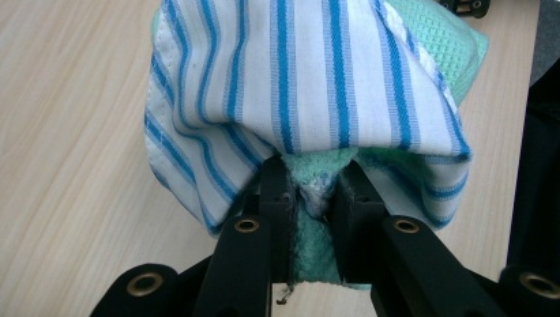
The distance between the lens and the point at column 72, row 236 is 23.3 cm.
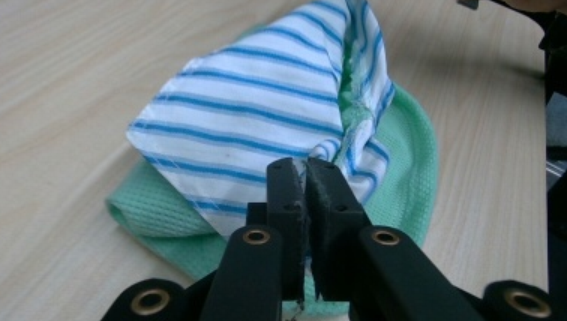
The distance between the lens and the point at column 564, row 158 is 119.4 cm.
